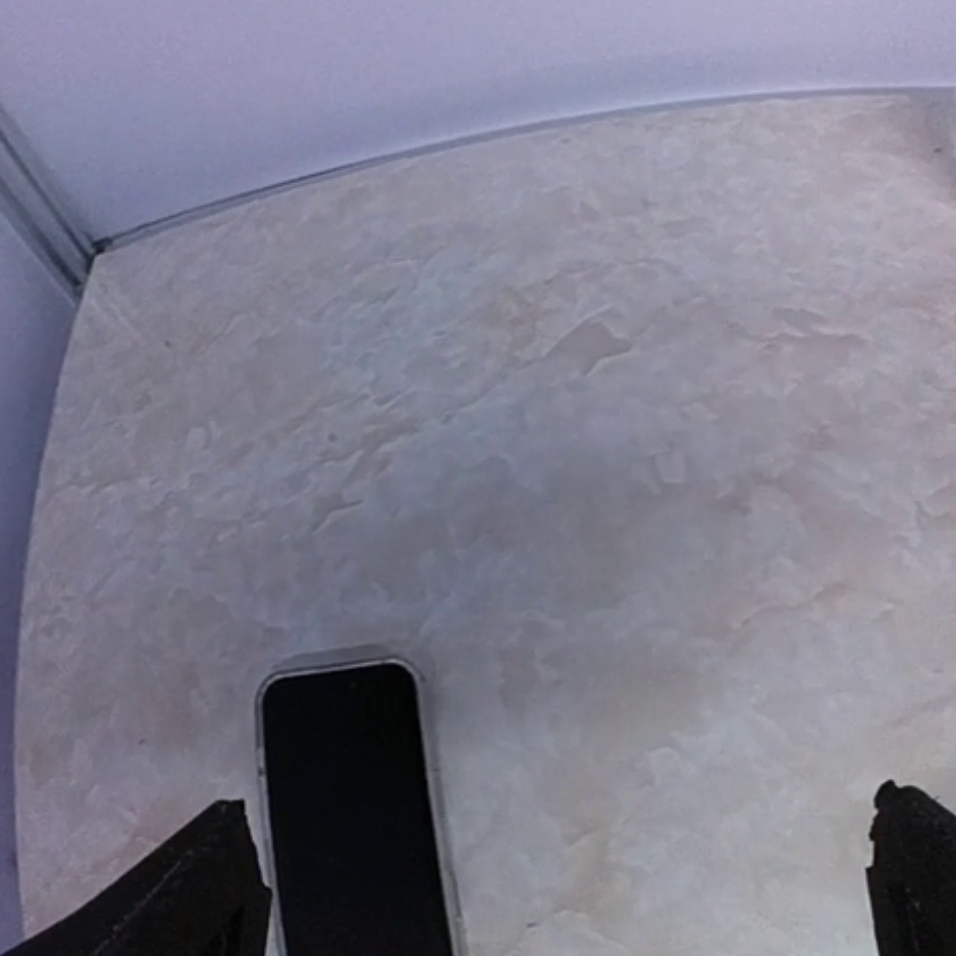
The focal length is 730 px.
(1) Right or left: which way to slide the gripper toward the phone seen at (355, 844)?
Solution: left
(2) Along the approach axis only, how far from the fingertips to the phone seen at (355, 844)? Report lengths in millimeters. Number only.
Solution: 102
